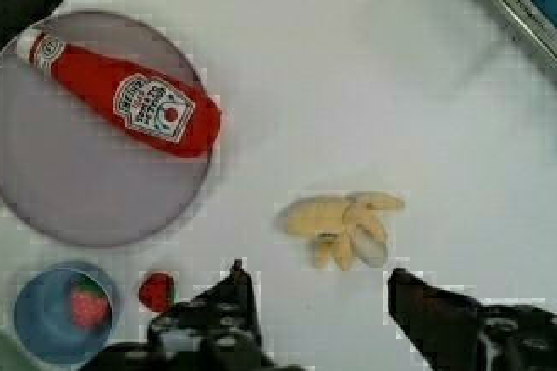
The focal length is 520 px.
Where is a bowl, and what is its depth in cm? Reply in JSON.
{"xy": [48, 319], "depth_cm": 55.7}
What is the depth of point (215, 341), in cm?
10.9
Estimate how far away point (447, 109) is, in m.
0.585
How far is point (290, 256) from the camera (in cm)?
57.5
